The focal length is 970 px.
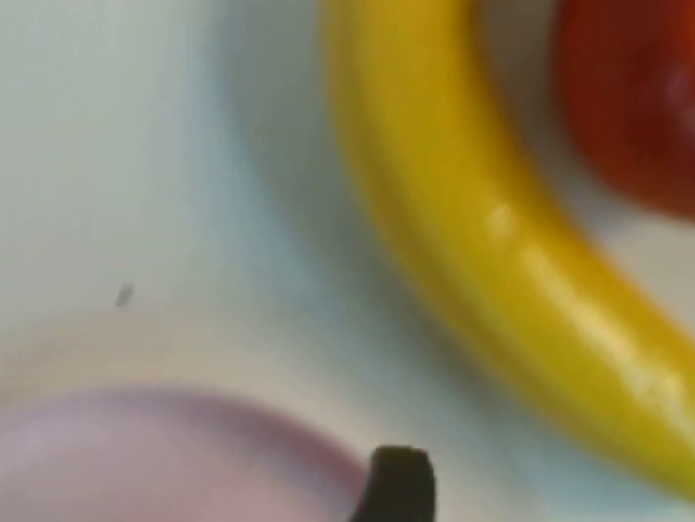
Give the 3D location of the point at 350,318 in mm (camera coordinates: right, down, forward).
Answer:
(1, 15, 250)

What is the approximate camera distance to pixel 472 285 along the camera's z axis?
21.6 centimetres

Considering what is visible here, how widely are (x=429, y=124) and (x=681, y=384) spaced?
0.082 metres

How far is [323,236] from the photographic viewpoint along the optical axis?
0.249 meters

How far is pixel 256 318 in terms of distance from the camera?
24.9 centimetres

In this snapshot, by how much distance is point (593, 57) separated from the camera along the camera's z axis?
0.205 m

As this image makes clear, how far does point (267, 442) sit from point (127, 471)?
36mm

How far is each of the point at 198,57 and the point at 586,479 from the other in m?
0.147

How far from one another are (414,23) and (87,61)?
82 mm

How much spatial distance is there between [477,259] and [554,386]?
35mm

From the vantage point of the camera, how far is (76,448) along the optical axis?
0.245 meters

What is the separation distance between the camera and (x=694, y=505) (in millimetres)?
232

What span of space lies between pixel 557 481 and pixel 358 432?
0.179ft

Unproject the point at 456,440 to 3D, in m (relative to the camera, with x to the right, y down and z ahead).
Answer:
(0.029, 0.047, 0.252)

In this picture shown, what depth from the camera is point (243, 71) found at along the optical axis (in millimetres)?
245

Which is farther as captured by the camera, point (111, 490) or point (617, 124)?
point (111, 490)

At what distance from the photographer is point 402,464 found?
0.338 feet

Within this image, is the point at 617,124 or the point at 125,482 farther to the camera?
the point at 125,482

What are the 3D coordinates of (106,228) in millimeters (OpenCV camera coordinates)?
(-60, -8, 246)

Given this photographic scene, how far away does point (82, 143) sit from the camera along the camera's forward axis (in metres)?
0.244
